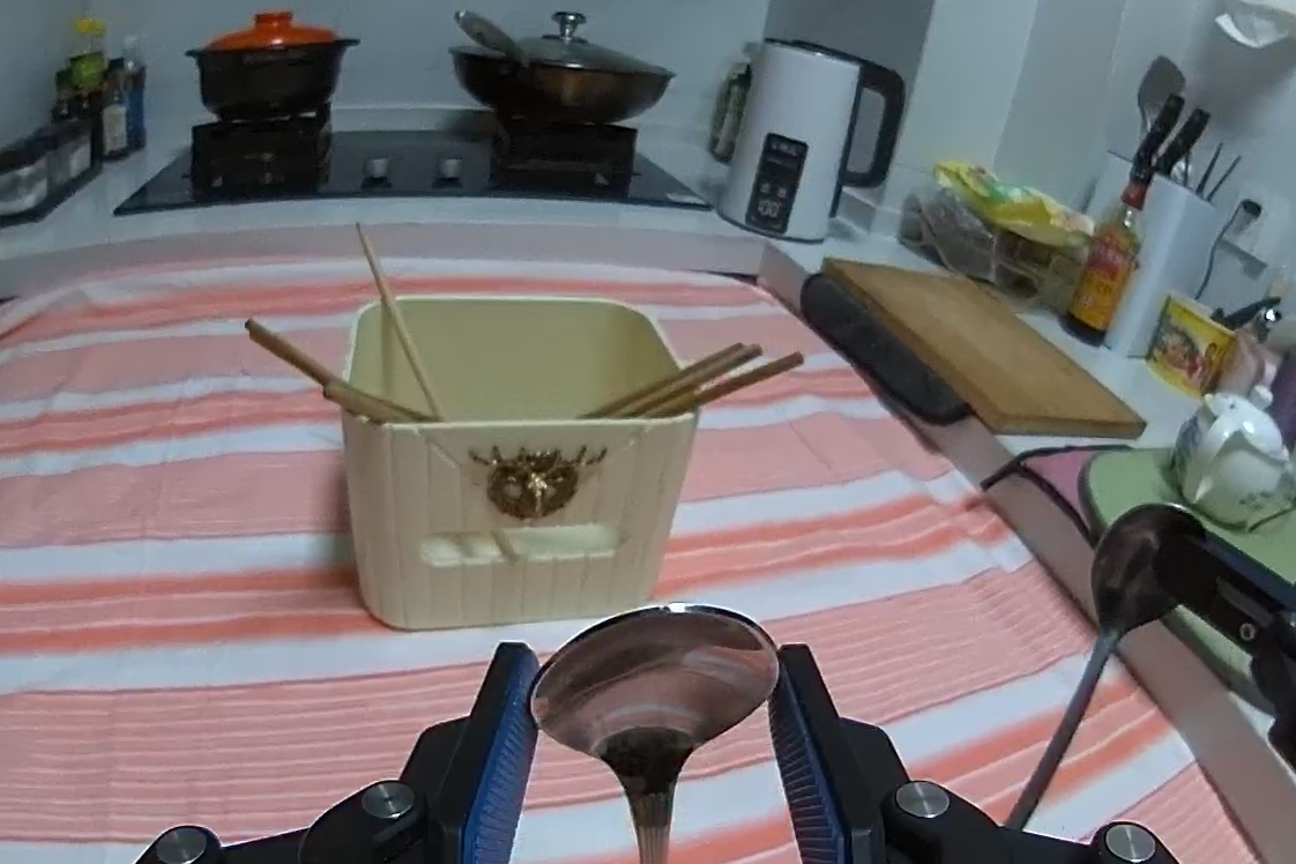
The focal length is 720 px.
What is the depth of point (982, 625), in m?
0.411
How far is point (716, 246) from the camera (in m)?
0.796
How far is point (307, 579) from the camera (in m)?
0.352
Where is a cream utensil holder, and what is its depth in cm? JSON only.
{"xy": [498, 513], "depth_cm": 30.9}
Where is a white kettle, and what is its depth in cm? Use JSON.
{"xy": [1230, 466], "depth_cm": 40.5}
